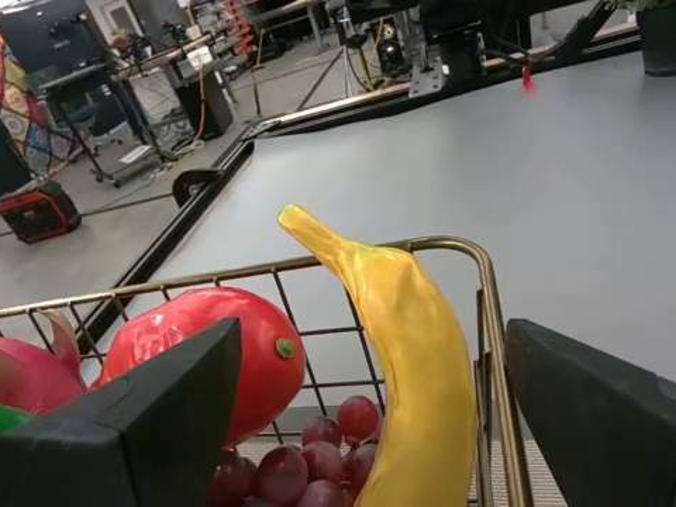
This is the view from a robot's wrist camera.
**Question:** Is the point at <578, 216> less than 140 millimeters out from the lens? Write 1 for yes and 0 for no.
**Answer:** 0

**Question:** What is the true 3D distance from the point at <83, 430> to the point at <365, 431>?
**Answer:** 155 millimeters

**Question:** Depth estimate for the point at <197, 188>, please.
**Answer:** 742 millimeters

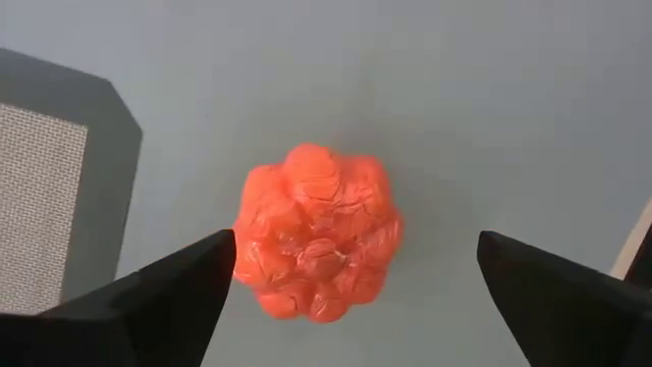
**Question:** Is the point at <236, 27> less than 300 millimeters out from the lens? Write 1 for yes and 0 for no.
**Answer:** 1

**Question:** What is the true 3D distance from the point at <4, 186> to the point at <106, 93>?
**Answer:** 62 millimeters

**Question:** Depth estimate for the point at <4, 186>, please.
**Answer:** 147 millimeters

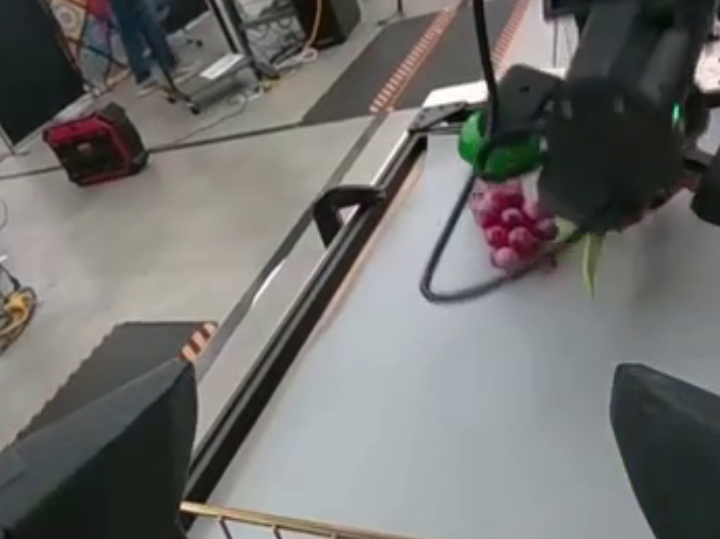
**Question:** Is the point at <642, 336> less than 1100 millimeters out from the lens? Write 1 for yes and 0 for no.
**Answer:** 1

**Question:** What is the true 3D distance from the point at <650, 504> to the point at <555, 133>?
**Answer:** 254 millimeters

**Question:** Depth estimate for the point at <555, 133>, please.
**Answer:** 324 millimeters

